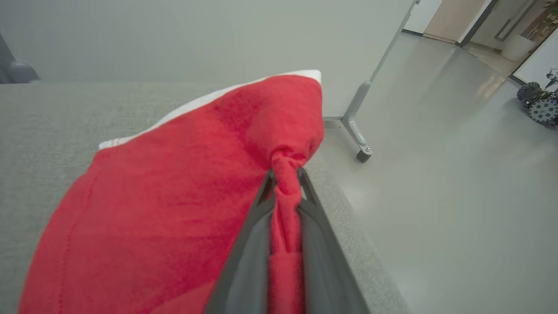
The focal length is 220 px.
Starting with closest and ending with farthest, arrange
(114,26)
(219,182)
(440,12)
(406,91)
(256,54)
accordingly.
(219,182) → (114,26) → (256,54) → (406,91) → (440,12)

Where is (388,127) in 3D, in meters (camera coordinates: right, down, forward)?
(0.562, -0.144, 1.098)

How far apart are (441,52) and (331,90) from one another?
2751 millimetres

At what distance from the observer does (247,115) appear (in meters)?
0.123

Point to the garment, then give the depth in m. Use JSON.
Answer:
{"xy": [174, 196], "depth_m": 0.120}

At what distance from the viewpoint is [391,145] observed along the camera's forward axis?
1.009 meters

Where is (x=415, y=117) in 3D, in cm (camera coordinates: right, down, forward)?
(81.7, -22.7, 126.9)

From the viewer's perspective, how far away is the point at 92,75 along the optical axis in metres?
0.504

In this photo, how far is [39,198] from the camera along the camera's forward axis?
5.93 inches

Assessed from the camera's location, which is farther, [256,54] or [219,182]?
[256,54]

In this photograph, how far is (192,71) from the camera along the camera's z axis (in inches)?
22.60

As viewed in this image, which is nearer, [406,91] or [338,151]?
[338,151]

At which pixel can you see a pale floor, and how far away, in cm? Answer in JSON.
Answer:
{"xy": [457, 174], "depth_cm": 98.6}

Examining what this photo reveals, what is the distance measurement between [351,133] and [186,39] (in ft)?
2.213

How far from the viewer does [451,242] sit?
70.7 centimetres

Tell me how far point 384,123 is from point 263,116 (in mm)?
1160

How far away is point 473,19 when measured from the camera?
292.7cm

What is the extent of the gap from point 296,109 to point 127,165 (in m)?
0.113

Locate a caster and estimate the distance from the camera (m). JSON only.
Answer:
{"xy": [364, 156], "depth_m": 0.837}

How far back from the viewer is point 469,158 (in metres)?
1.111
